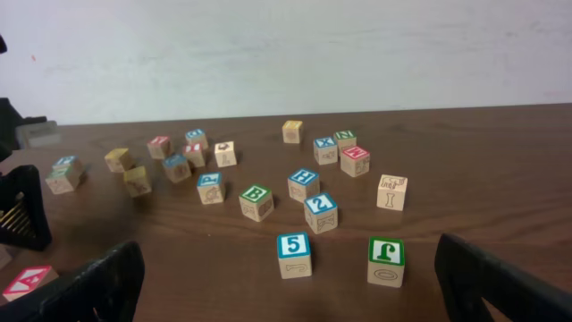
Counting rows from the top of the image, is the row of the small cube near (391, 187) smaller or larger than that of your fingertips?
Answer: smaller
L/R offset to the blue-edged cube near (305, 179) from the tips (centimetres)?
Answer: 2.6 right
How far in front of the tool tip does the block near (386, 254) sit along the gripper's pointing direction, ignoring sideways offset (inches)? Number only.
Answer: 5.0
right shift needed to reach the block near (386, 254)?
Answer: yes
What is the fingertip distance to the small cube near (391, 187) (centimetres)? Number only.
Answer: 26.8
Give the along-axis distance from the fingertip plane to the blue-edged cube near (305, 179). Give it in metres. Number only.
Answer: 0.247
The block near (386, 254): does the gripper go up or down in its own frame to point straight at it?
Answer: down
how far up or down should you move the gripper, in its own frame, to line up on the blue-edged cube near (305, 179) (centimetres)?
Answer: 10.2 down
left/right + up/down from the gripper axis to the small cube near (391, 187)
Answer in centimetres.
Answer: 12.3 right, 9.6 down
